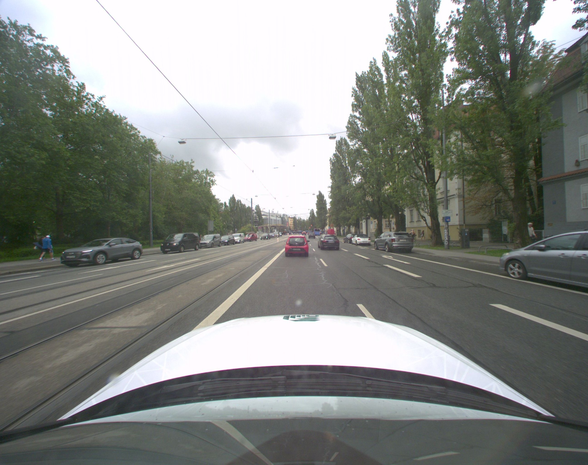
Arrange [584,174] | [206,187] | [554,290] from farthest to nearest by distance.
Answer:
[206,187] > [584,174] > [554,290]

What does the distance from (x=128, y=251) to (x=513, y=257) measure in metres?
20.6

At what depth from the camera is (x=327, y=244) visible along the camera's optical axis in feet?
65.2

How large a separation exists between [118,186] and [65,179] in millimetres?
4511

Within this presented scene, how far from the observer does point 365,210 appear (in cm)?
3757

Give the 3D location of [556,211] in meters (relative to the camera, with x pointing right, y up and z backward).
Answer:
(20.12, 1.55, -17.17)

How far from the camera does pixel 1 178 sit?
16.8m

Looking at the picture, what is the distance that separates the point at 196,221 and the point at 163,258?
4681 centimetres

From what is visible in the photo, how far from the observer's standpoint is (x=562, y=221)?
54.8ft

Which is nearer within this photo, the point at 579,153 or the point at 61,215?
the point at 579,153

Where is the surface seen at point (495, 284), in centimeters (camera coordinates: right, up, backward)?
(581, -154, -649)

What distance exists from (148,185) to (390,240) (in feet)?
97.1

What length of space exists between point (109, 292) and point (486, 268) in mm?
13532

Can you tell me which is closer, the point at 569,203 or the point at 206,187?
the point at 569,203

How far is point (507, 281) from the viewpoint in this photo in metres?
6.88

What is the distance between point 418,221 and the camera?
35431mm

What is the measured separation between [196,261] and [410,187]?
64.9 ft

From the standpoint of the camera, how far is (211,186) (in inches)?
2219

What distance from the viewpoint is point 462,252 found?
50.9ft

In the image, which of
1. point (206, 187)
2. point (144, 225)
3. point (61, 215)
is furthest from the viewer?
point (206, 187)

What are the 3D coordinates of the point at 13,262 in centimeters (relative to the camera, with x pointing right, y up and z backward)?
(-1893, -204, -1464)

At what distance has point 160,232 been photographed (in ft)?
131

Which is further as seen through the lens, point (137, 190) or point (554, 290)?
point (137, 190)
